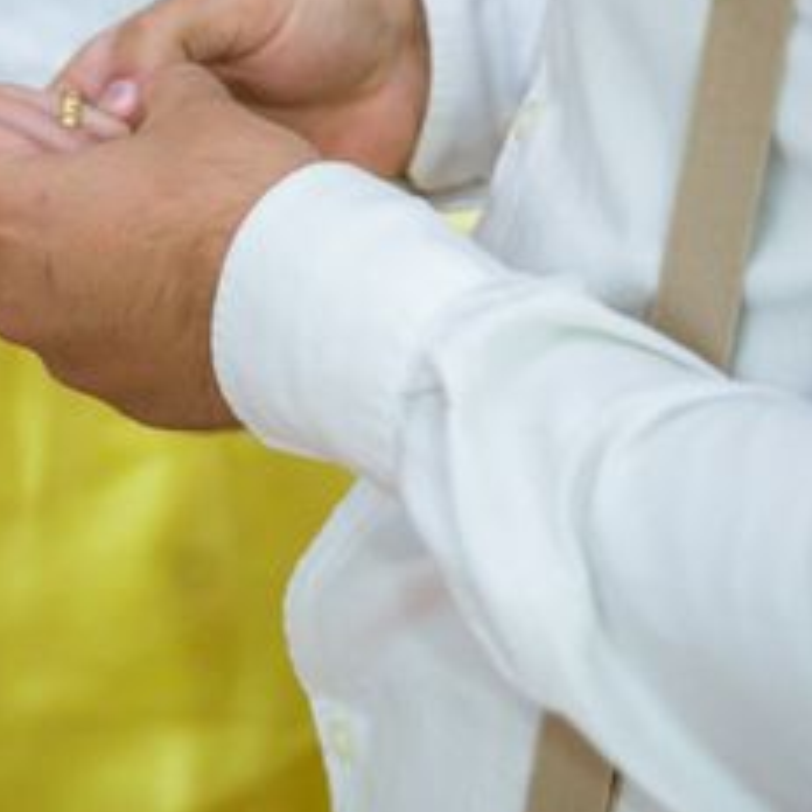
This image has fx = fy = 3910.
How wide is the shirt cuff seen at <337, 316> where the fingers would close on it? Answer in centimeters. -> 8.1cm
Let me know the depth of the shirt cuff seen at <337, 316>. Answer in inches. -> 43.0in
